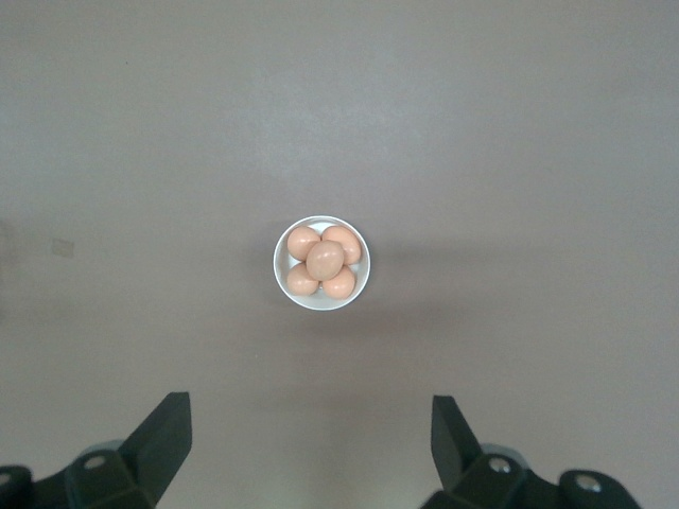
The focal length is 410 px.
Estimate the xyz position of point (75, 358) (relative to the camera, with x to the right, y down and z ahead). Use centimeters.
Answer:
(-38.7, 15.0, 59.1)

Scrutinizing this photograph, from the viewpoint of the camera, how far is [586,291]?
1.829ft

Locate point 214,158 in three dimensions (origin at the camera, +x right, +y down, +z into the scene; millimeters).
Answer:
(-166, -127, 534)

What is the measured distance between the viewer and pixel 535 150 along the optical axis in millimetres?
524

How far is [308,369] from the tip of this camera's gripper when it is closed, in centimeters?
43.7

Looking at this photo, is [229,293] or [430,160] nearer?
[430,160]

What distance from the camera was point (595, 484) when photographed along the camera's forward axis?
0.308 feet

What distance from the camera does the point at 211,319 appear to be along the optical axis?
22.66 inches

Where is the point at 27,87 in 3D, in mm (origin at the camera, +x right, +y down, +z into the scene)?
(-404, -217, 522)

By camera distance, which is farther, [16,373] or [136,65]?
[16,373]

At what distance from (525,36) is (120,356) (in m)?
0.692

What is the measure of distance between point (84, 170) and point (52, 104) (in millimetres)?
89

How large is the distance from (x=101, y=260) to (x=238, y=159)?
23.9 centimetres

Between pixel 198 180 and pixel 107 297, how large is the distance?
214mm

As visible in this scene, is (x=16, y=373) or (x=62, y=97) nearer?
(x=62, y=97)

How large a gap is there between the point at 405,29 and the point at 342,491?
2.149 ft

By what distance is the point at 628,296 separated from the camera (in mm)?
558

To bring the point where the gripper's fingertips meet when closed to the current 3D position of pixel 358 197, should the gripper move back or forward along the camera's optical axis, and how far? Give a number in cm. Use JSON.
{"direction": "forward", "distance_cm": 37.7}

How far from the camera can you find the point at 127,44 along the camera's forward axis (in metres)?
0.510

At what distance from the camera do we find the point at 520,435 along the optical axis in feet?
1.965

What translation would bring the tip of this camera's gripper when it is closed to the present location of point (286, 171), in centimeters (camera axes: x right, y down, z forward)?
(-6.1, -17.1, 37.2)

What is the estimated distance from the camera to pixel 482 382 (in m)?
0.585

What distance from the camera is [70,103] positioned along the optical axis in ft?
1.722

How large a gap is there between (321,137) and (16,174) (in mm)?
412

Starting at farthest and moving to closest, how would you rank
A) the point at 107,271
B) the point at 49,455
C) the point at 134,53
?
the point at 49,455 > the point at 107,271 > the point at 134,53

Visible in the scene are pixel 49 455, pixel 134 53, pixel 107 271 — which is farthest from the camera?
pixel 49 455

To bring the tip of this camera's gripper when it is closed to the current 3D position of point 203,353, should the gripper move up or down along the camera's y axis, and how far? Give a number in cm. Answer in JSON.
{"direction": "down", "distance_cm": 8.0}
